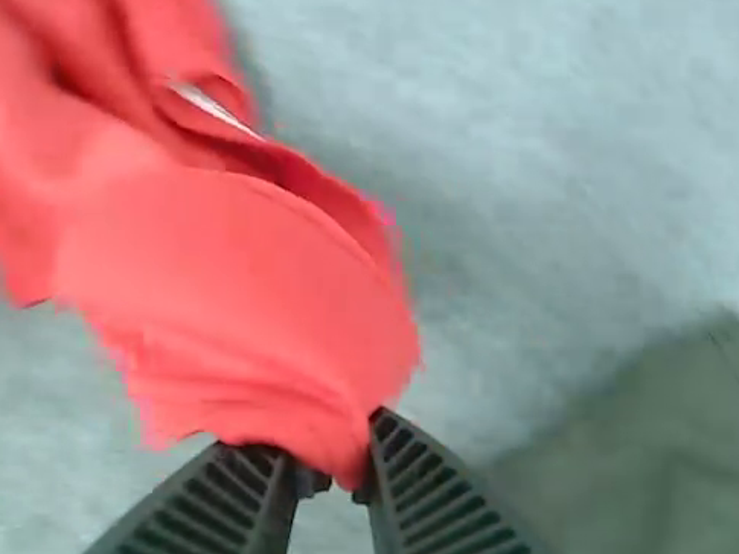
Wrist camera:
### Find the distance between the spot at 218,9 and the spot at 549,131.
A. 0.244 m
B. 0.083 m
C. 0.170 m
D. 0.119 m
C.

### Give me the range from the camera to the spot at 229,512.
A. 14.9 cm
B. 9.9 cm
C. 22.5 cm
B.

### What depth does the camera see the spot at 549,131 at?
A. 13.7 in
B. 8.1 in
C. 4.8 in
A.

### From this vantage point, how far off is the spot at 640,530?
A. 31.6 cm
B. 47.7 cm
A.

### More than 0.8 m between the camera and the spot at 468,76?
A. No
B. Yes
A.

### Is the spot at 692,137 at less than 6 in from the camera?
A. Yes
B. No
B.

